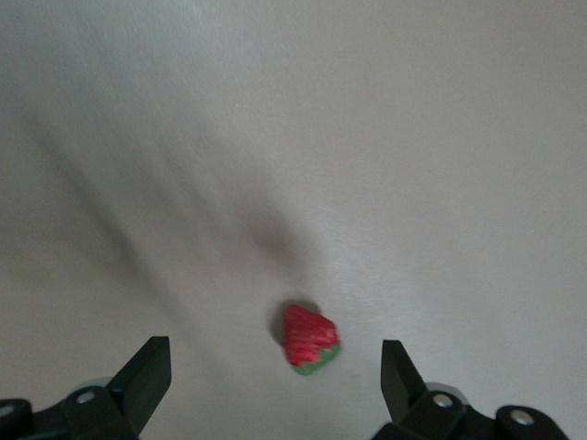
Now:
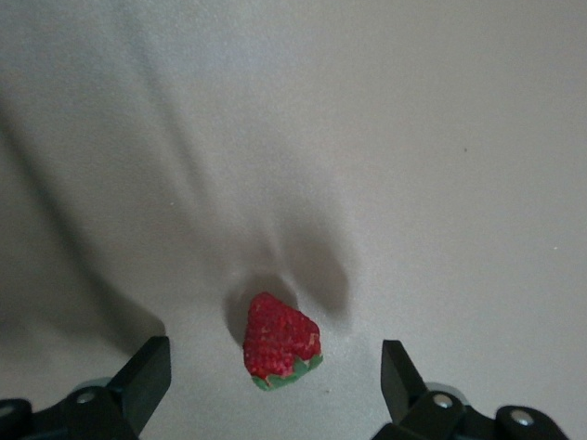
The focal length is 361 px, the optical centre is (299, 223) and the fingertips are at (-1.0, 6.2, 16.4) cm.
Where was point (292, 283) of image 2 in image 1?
[313, 295]
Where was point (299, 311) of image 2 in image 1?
[320, 315]
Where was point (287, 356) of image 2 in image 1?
[313, 347]
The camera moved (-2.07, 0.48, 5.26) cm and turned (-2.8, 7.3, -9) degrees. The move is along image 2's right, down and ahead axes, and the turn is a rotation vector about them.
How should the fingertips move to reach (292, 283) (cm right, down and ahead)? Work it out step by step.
Same point in image 1: (313, 295)
Lens distortion: small
Corrected for the turn = (313, 295) rotated by (2.8, -7.3, 9) degrees = (257, 275)
Disparity in x = 257 - 292 = -35 px
Pixels from centre = 257 - 299 = -42 px
Depth = (focal length × move right - pixels from centre × move ahead) / disparity = (361 × (-2.07) - (-42) × 5.26) / (-35) = (-747.27 - (-220.92)) / (-35) = -526.35 / (-35) = 15.0 cm
Right of the camera = (x - centre x) × depth / focal length = (292 - 299) × 15.0 / 361 = -0.3 cm
Down from the camera = (y - centre y) × depth / focal length = (283 - 223) × 15.0 / 361 = 2.5 cm
Offset = (right, down, depth) - fingertips = (-0.3, 2.5, 15.0) - (-1.0, 6.2, 16.4) = (0.7, -3.7, -1.4) cm
If I closed now, would that point be between the fingertips? no
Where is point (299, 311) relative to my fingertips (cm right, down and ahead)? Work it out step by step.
Same point in image 1: (320, 315)
Lens distortion: small
Corrected for the turn = (320, 315) rotated by (2.8, -7.3, 9) degrees = (261, 295)
Disparity in x = 261 - 299 = -38 px
Pixels from centre = 261 - 299 = -38 px
Depth = (focal length × move right - pixels from centre × move ahead) / disparity = (361 × (-2.07) - (-38) × 5.26) / (-38) = (-747.27 - (-199.88)) / (-38) = -547.39 / (-38) = 14.4 cm
Right of the camera = (x - centre x) × depth / focal length = (299 - 299) × 14.4 / 361 = 0.0 cm
Down from the camera = (y - centre y) × depth / focal length = (311 - 223) × 14.4 / 361 = 3.5 cm
Offset = (right, down, depth) - fingertips = (0.0, 3.5, 14.4) - (-1.0, 6.2, 16.4) = (1.0, -2.7, -2.0) cm
If I closed now, would that point be between the fingertips? no
